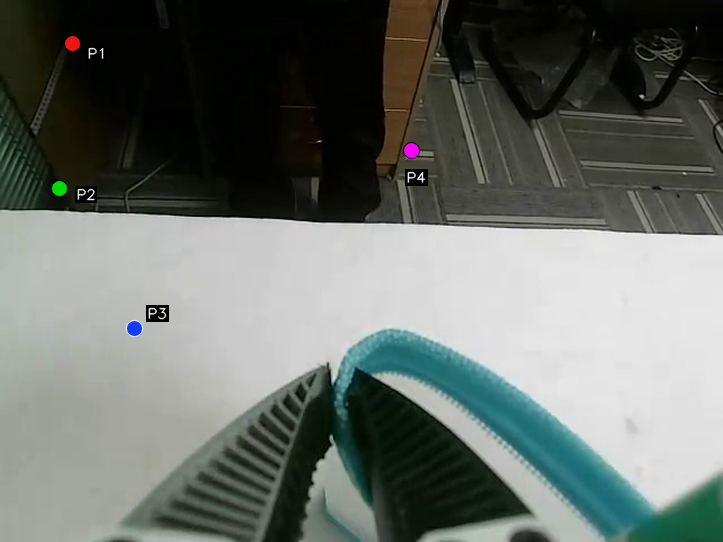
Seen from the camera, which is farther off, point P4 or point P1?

point P4

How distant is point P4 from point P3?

1320 millimeters

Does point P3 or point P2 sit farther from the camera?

point P2

